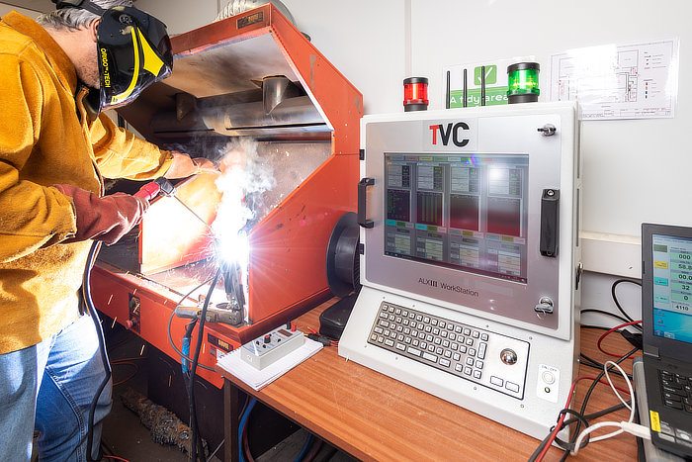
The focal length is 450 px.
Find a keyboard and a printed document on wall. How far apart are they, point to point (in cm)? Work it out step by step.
Keyboard: pixel (453, 347), depth ≈ 110.6 cm
Printed document on wall: pixel (619, 80), depth ≈ 131.5 cm
Gap in the image plane ≈ 89.2 cm
Depth gap = 131.5 − 110.6 = 20.9 cm
Distance = √(gap in the image plane² + depth gap²) = √(89.2² + 20.9²) = 91.6 cm
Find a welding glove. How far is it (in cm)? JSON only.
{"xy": [103, 214], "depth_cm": 115.8}
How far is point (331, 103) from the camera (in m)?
1.533
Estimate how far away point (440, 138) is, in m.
1.126
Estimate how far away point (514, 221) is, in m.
1.052
